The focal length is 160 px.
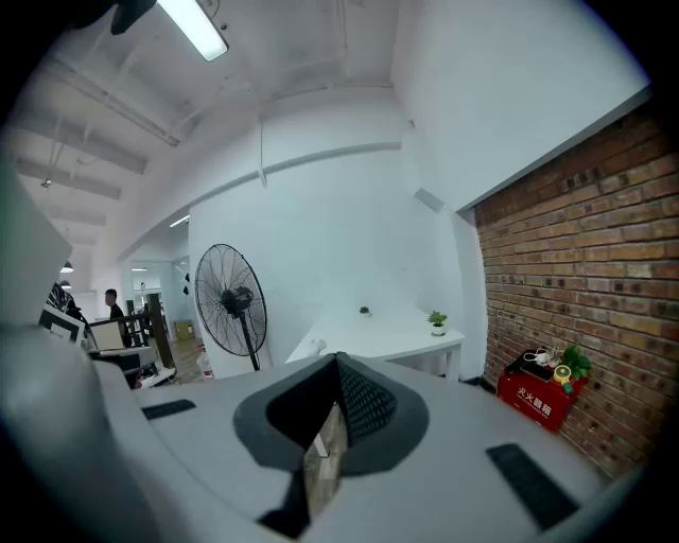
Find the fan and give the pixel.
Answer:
[230,300]

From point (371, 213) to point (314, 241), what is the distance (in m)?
0.484

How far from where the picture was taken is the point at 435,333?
0.641m

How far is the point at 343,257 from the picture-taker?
117.9cm

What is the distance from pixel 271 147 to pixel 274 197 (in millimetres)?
506

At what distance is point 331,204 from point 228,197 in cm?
101.6

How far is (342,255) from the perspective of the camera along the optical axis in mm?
1179

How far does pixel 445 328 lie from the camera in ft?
2.066

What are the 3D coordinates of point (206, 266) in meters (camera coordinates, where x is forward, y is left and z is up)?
(0.881, 0.875, 0.058)

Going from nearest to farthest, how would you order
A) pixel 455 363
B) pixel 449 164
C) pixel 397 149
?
pixel 455 363, pixel 449 164, pixel 397 149

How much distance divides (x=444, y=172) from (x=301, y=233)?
3.851ft

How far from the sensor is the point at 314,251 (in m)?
1.197

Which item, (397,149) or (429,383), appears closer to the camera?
(429,383)

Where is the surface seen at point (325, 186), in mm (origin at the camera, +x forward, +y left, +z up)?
(1190, 113, 719)

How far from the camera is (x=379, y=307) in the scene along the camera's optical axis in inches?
45.42

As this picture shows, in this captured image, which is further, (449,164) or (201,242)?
(201,242)

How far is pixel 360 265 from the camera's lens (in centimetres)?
116.8

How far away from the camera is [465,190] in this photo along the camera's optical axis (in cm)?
79.8
